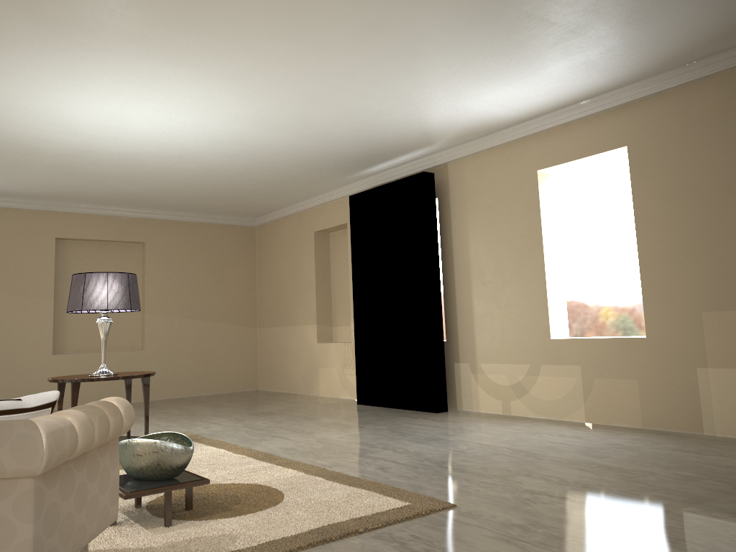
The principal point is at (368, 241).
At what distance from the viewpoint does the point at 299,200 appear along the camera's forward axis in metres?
7.86

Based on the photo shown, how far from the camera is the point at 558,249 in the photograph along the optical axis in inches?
202

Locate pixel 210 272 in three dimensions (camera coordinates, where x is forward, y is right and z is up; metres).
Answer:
(8.43, -2.08, -0.41)

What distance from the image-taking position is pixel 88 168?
19.9ft

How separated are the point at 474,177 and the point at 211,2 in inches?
122

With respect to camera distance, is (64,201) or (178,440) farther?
(64,201)

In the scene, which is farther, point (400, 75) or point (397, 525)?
point (400, 75)

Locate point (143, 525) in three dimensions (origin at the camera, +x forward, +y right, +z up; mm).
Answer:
(2482, -876, -1107)

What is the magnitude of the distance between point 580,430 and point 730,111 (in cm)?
227

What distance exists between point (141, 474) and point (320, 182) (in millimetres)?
4708

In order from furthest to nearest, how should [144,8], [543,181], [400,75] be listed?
1. [543,181]
2. [400,75]
3. [144,8]

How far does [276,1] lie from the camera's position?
10.4 ft

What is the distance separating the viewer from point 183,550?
85.4 inches

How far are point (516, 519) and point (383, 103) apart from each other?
3062 millimetres

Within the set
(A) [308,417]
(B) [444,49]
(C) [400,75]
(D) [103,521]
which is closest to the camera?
(D) [103,521]

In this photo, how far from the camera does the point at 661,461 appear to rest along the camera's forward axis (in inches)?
129

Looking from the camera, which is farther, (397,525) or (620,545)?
(397,525)

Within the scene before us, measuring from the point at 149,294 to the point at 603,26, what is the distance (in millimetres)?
6206

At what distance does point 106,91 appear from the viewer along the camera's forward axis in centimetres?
421

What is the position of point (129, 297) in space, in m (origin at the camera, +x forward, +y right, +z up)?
(4.29, -1.61, -0.37)

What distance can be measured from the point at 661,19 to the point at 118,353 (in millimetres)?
6649

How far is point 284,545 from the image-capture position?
2190 millimetres

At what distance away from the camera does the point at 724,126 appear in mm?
3969
